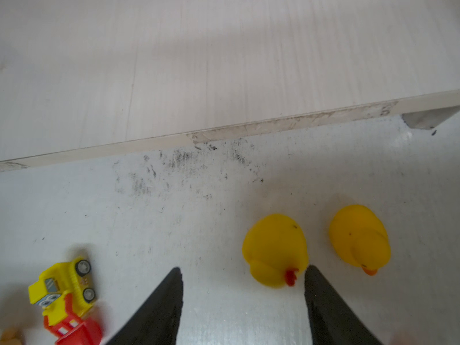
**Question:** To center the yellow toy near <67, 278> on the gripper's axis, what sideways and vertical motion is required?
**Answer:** Move 14.7 cm to the left and 6.2 cm down.

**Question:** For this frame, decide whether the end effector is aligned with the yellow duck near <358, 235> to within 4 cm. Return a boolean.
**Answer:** False

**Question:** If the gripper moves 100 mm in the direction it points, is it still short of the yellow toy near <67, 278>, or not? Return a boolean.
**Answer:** False

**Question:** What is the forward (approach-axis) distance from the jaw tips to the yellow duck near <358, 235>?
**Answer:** 3.3 cm more.

